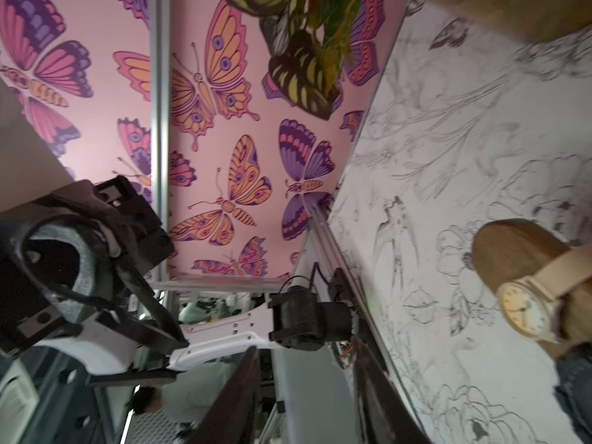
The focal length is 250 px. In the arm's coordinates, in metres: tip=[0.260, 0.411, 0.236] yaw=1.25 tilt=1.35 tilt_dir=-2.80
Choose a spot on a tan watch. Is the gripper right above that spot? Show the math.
Tan watch: pixel (529, 296)
Where the gripper would land: (554, 354)
Error right in the picture ≈ 0.004 m
Error up in the picture ≈ 0.028 m
Picture right, in the arm's axes = (cos(yaw), sin(yaw)) = (cos(1.25), sin(1.25)) = (0.315, 0.949)
Picture up, in the arm's axes = (-sin(yaw), cos(yaw)) = (-0.949, 0.315)
Move = error right × picture right + error up × picture up = 0.004 × (0.315, 0.949) + 0.028 × (-0.949, 0.315) = (-0.025, 0.013) m
Target = tip + move = (0.260, 0.411) + (-0.025, 0.013) = (0.235, 0.424) m
Length of the move = √((-0.025)² + 0.013²) = 0.028 m
Lined up (within 0.02 m)? 0.028 ≥ 0.02, so no
